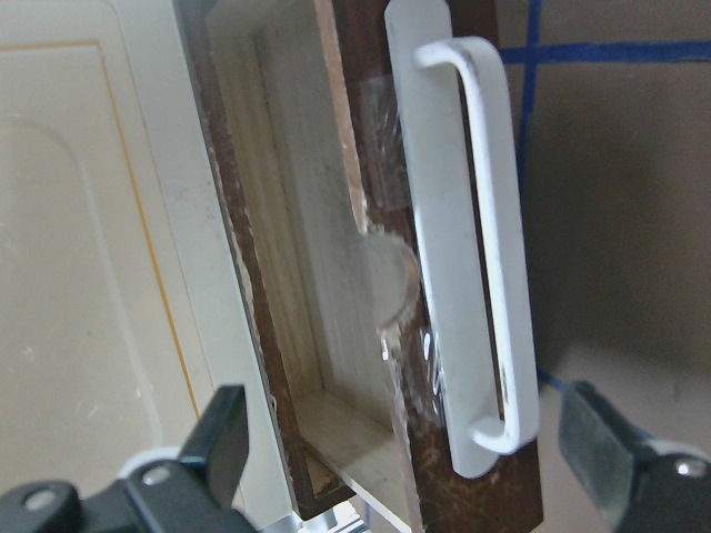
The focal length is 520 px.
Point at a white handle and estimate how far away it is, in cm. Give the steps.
Position in the image: (423, 44)
Opposite edges: (418, 240), (520, 226)
Apparent size = sqrt((520 - 418)^2 + (240 - 226)^2) = 103 px
Physical size: about 3.8 cm
Depth = focal length * physical size / apparent size = 520 * 3.8 / 103 = 19.2 cm
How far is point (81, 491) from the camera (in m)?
0.265
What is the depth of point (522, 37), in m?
0.333
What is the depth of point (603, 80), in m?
0.295
